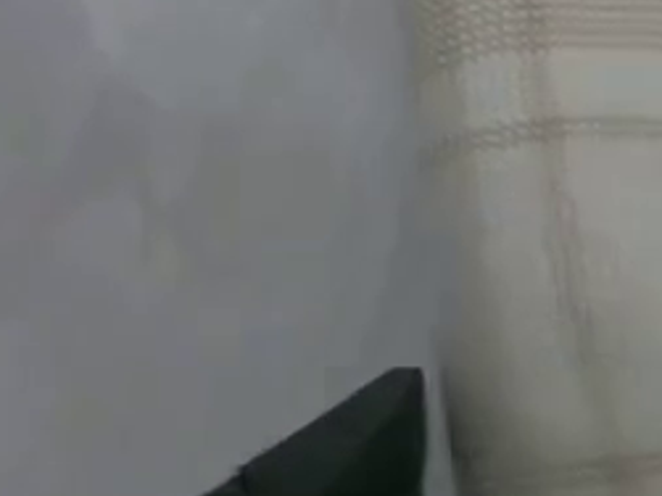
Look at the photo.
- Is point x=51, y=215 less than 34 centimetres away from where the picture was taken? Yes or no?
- yes
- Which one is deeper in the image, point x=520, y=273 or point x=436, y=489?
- point x=436, y=489
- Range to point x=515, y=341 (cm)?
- approx. 10.0 centimetres
